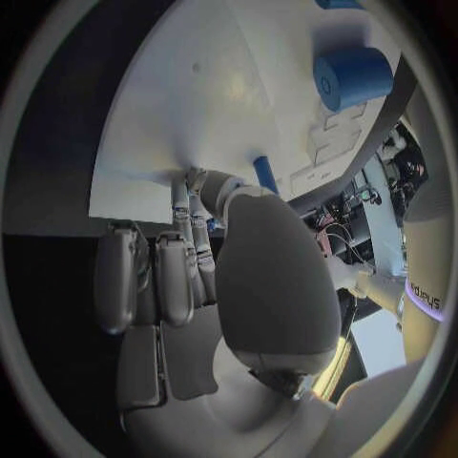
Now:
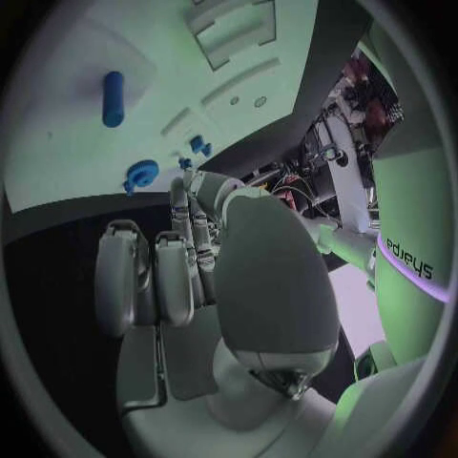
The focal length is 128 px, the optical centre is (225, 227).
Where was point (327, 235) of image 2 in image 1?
[363, 280]
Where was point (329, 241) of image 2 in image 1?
[365, 286]
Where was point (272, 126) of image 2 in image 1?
[324, 184]
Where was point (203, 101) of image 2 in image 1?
[291, 174]
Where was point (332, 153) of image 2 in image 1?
[367, 194]
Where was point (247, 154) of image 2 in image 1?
[299, 203]
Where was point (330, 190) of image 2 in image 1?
[365, 232]
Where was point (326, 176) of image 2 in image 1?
[361, 218]
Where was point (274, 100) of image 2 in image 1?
[332, 170]
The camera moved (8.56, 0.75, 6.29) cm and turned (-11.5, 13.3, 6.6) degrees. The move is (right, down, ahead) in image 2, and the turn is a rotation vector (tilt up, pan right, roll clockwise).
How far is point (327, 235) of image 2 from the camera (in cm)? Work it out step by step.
Match in image 1: (363, 280)
Lens distortion: too large to triangulate
Depth ~ 40.4 cm
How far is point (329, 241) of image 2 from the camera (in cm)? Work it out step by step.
Match in image 1: (365, 286)
Lens distortion: too large to triangulate
Depth ~ 39.9 cm
